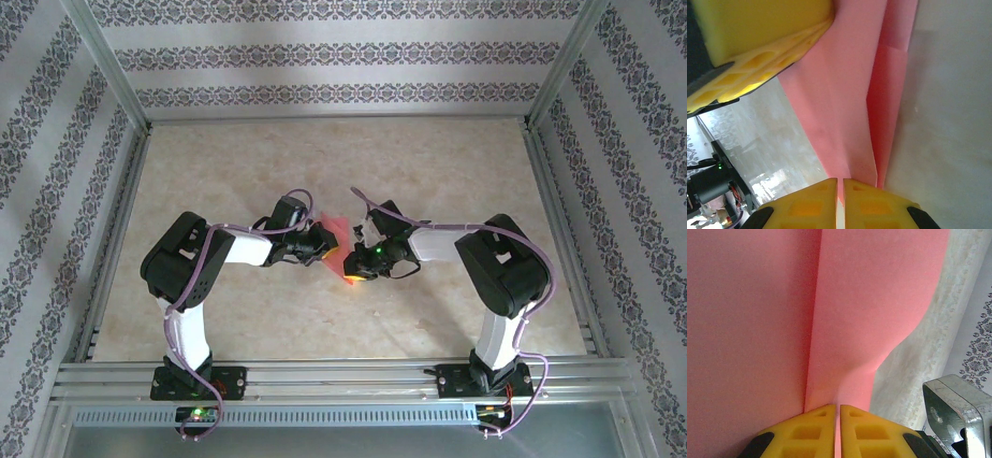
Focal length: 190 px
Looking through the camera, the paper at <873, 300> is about 9.6 cm away.
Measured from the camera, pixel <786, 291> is 5.7 cm away.
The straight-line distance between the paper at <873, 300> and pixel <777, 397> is 6.4 cm.
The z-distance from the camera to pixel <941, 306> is 24.2 cm.
